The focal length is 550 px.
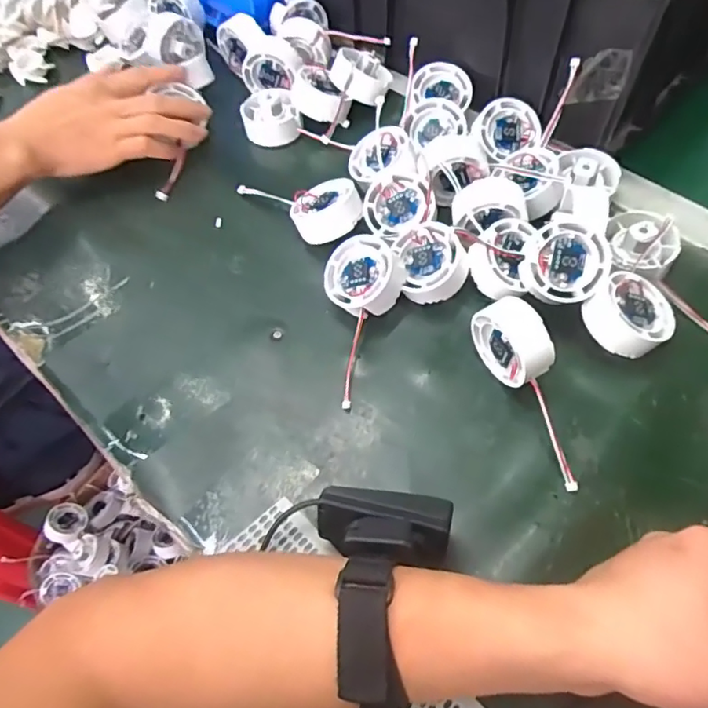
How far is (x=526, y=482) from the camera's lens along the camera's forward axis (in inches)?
13.10

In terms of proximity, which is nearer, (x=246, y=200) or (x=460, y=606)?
(x=460, y=606)

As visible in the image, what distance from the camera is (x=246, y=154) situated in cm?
52.8

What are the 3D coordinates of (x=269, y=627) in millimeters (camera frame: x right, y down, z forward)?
(-37, 121, 245)

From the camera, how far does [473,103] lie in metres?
0.486

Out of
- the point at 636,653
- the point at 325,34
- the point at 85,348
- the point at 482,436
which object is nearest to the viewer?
the point at 636,653

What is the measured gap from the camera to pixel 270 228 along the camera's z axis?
1.508 feet

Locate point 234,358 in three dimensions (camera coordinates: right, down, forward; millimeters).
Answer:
(-85, 3, 395)

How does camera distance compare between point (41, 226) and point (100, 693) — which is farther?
point (41, 226)

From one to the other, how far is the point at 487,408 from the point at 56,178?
41.3 centimetres

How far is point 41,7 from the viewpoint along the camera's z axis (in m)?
0.577

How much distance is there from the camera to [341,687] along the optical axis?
0.771 ft

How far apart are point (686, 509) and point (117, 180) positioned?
0.490 metres

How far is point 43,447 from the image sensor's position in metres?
0.845

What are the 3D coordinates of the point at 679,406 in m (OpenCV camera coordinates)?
(0.207, 0.034, 0.353)

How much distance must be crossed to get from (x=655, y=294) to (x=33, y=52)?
65.4 cm

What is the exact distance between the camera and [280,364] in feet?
1.292

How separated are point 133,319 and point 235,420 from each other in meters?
0.122

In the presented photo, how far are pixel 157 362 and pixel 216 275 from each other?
0.083 meters

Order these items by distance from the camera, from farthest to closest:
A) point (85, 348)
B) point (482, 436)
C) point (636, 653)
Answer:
point (85, 348)
point (482, 436)
point (636, 653)

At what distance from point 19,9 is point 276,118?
0.337 meters

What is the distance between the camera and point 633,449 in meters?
0.342

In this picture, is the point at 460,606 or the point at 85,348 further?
the point at 85,348
